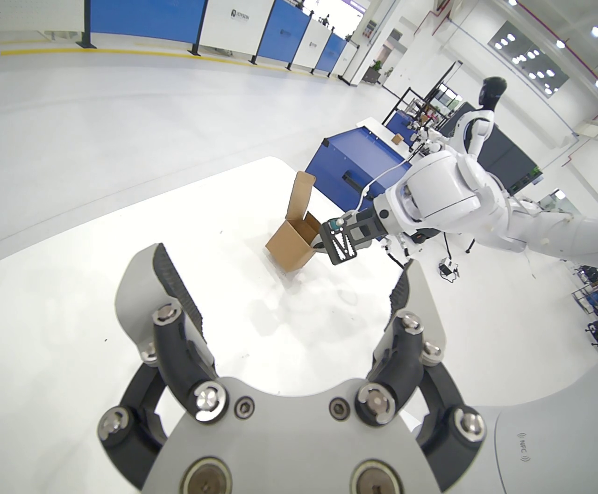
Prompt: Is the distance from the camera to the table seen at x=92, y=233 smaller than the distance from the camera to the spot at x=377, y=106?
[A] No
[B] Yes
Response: [B]

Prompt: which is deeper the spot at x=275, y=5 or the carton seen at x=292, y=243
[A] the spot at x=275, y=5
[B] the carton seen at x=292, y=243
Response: [A]

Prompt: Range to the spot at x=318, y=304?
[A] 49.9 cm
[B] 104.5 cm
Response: [A]

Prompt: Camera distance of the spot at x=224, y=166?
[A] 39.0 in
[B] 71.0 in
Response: [B]

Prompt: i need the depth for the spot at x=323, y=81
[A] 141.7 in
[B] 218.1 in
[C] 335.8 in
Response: [B]

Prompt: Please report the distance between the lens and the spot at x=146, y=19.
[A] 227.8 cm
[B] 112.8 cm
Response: [A]

